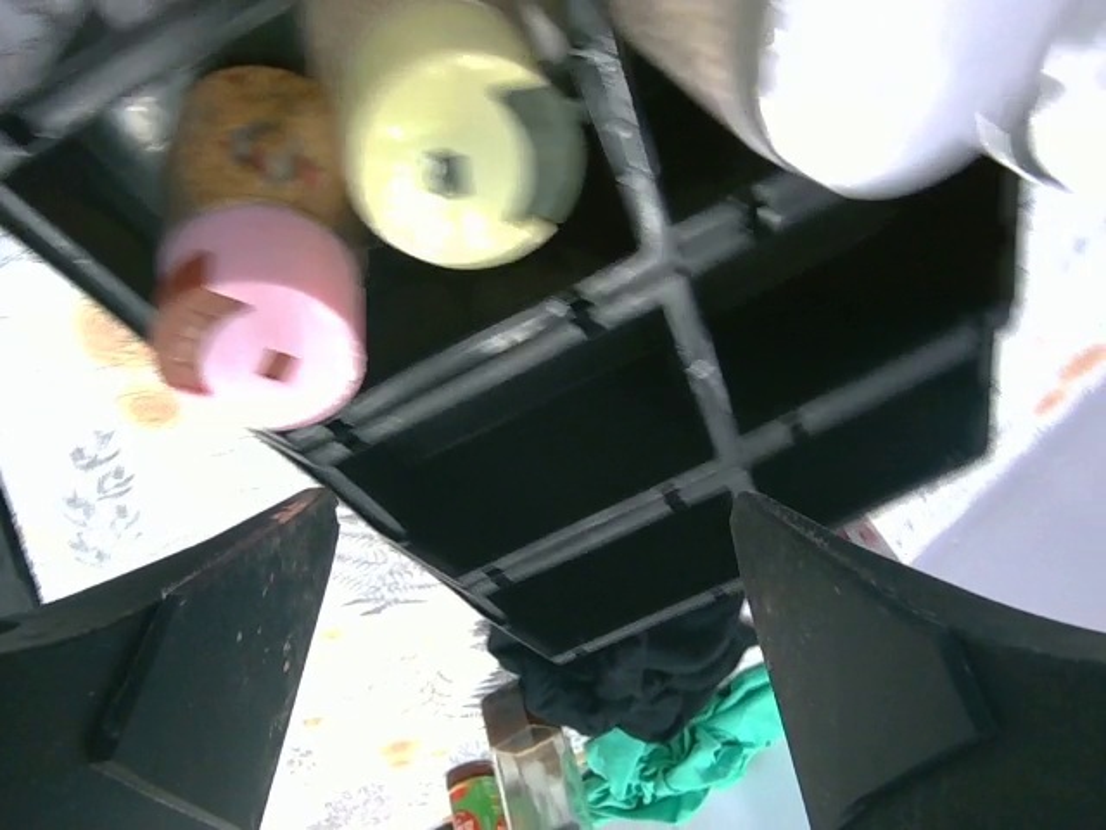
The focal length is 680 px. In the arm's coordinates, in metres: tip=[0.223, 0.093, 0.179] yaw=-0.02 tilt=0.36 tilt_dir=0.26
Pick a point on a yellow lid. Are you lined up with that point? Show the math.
Yellow lid: at (467, 154)
Spot straight below the gripper: (395, 190)
Offset right in the image ≈ 0.001 m
Offset up in the image ≈ 0.061 m
Image right, in the arm's axes = (cos(yaw), sin(yaw)) = (cos(-0.02), sin(-0.02)) = (1.000, -0.020)
Image up, in the arm's axes = (-sin(yaw), cos(yaw)) = (0.020, 1.000)
Move = offset right * image right + offset up * image up = 0.001 * (1.000, -0.020) + 0.061 * (0.020, 1.000) = (0.002, 0.061) m
Goal = tip + move = (0.223, 0.093) + (0.002, 0.061) = (0.225, 0.154) m
Length of the move = sqrt(0.002^2 + 0.061^2) = 0.061 m
Lined up (within 0.02 m)? 0.061 >= 0.02, so no
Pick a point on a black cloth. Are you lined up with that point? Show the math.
Black cloth: at (650, 682)
Spot straight below the gripper: (395, 190)
Offset right in the image ≈ 0.123 m
Offset up in the image ≈ -0.373 m
Image right, in the arm's axes = (cos(yaw), sin(yaw)) = (cos(-0.02), sin(-0.02)) = (1.000, -0.020)
Image up, in the arm's axes = (-sin(yaw), cos(yaw)) = (0.020, 1.000)
Move = offset right * image right + offset up * image up = 0.123 * (1.000, -0.020) + (-0.373) * (0.020, 1.000) = (0.116, -0.375) m
Goal = tip + move = (0.223, 0.093) + (0.116, -0.375) = (0.339, -0.282) m
Length of the move = sqrt(0.116^2 + (-0.375)^2) = 0.393 m
Lined up (within 0.02 m)? 0.393 >= 0.02, so no
